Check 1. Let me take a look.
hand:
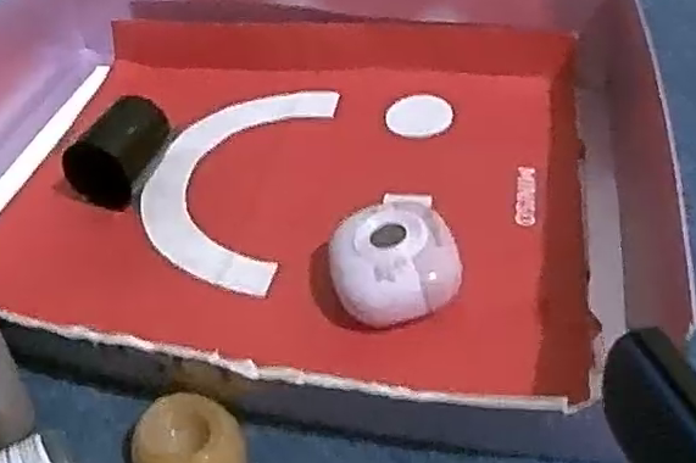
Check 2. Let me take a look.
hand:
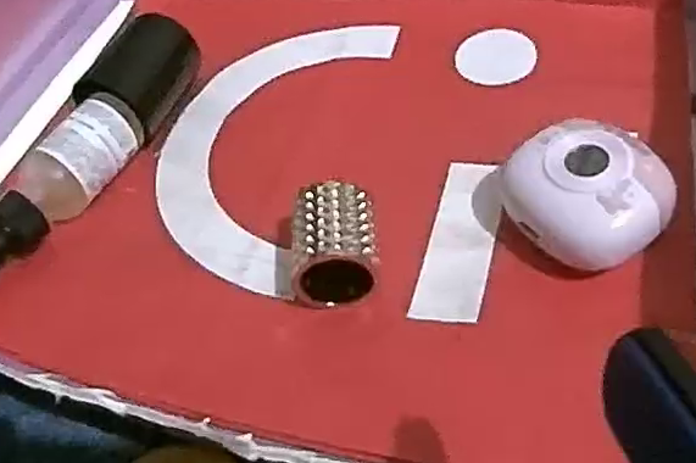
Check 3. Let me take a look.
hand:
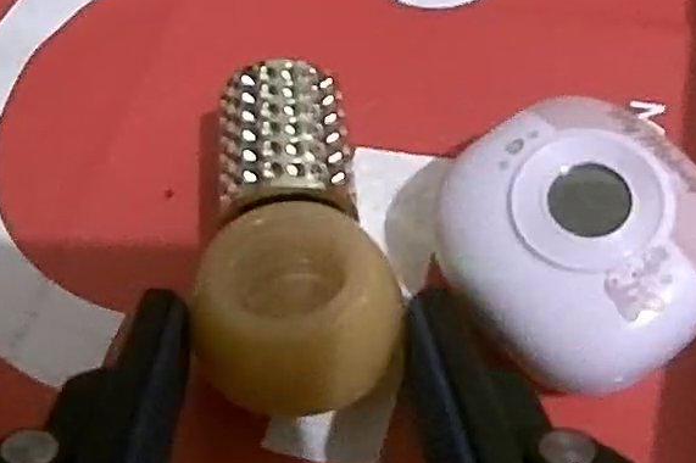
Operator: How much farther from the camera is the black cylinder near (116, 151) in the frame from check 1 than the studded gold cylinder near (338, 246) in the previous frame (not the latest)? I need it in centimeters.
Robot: 11.0 centimeters.
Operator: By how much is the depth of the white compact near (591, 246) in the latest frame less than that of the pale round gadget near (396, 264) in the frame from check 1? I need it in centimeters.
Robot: 14.6 centimeters.
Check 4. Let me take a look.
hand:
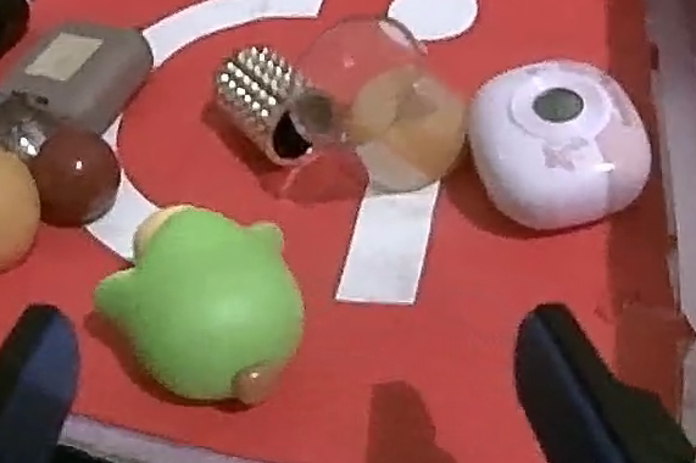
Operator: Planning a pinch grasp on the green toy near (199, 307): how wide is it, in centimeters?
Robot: 4.3 centimeters.
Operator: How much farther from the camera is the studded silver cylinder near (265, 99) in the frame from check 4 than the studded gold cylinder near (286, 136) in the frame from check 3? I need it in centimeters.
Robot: 7.9 centimeters.
